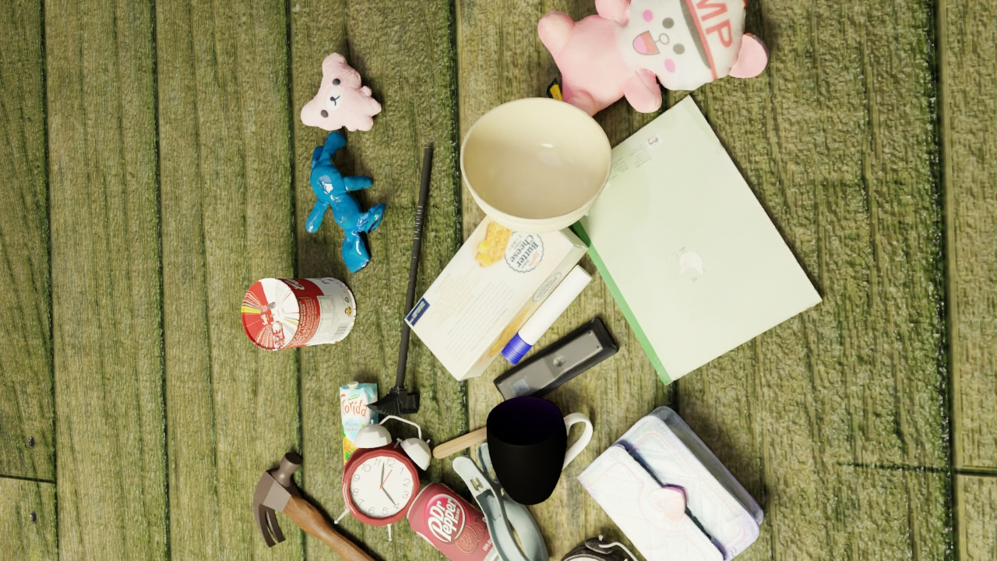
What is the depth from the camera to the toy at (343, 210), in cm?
89.6
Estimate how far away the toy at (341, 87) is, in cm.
90.4
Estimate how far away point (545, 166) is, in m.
0.700
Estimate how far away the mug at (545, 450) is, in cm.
78.8
